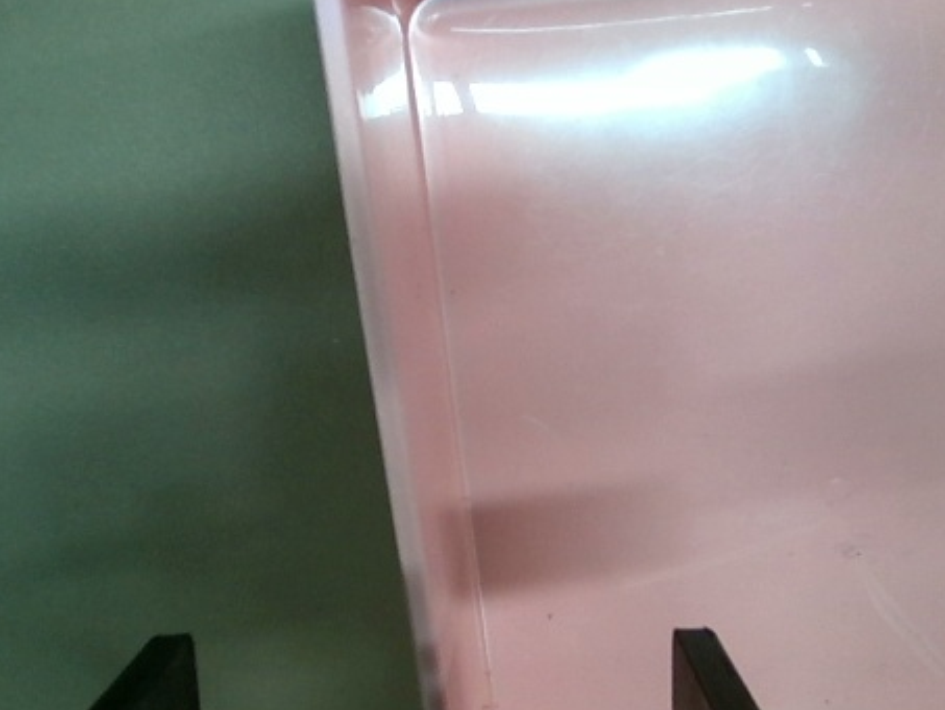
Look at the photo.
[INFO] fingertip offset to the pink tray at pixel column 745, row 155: right 8.0 centimetres, up 10.5 centimetres, forward 6.2 centimetres
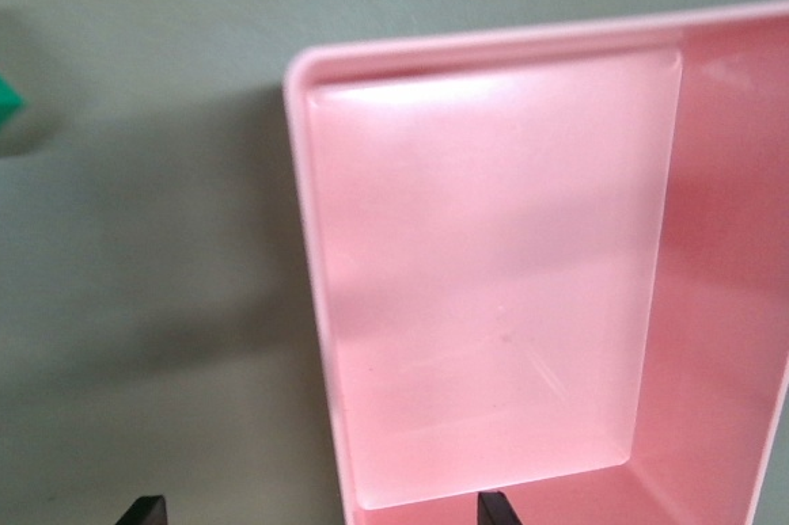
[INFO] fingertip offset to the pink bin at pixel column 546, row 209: right 12.8 centimetres, up 10.2 centimetres, forward 16.9 centimetres
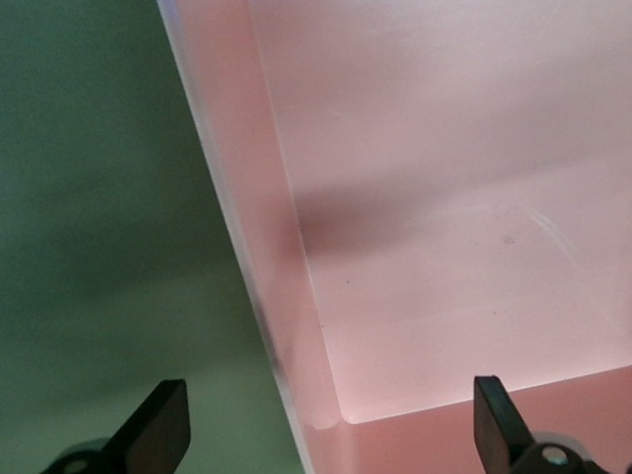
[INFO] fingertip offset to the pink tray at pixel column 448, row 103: right 5.2 centimetres, up 10.1 centimetres, forward 7.6 centimetres
